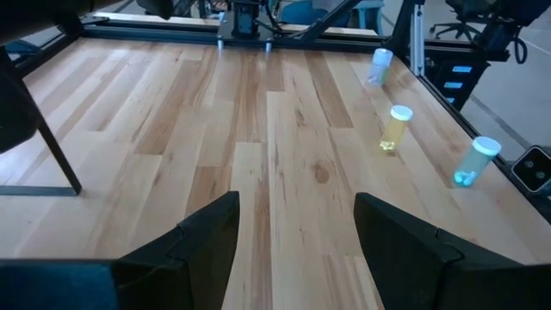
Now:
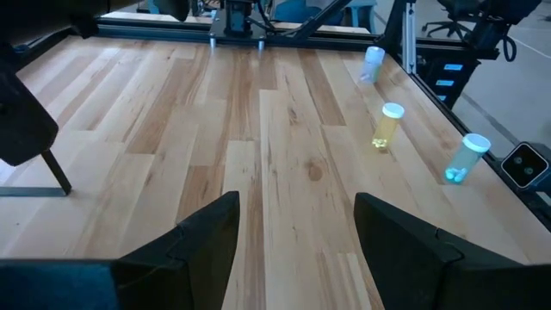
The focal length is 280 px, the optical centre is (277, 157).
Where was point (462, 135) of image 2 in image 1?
[472, 138]
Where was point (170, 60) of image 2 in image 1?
[178, 62]
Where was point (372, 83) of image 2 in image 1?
[379, 86]
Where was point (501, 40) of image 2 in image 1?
[512, 42]
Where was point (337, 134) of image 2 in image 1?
[345, 137]
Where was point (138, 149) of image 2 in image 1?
[146, 150]
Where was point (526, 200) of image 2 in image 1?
[537, 204]
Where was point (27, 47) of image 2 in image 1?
[40, 49]
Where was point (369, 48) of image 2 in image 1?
[377, 50]
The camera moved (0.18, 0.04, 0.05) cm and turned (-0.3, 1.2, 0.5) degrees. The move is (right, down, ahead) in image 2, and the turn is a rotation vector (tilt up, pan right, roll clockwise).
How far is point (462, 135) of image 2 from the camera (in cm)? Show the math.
Match in image 1: (472, 138)
Lens distortion: small
Corrected for the turn = (472, 138) rotated by (0.3, -1.2, -0.5) degrees = (463, 135)
Shift in x = 463 − 462 = 1 px, too small to triangulate
Depth ≈ 43.2 cm
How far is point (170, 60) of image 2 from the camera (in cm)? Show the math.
Match in image 1: (178, 62)
Lens distortion: small
Corrected for the turn = (178, 62) rotated by (0.3, -1.2, -0.5) degrees = (170, 61)
Shift in y = 61 − 60 = 1 px, too small to triangulate
Depth ≈ 54.7 cm
